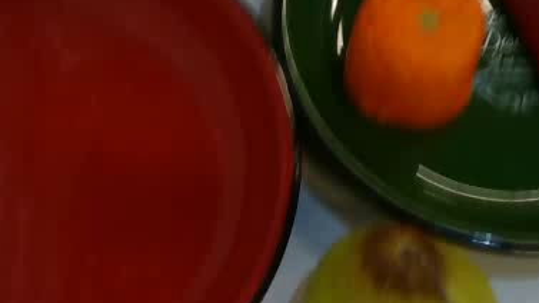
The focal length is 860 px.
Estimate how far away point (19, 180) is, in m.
0.394
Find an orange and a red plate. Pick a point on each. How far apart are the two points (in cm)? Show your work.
Orange: at (416, 37), depth ~ 36.8 cm
Red plate: at (52, 180), depth ~ 39.4 cm
Difference across the image ~ 17.1 cm
Depth difference = 39.4 - 36.8 = 2.6 cm
Distance = sqrt(difference across the image**2 + depth difference**2) = sqrt(17.1**2 + 2.6**2) = 17.3 cm
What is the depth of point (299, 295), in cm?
38.5
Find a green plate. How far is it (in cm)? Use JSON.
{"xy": [493, 180], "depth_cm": 39.9}
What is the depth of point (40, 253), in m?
0.384
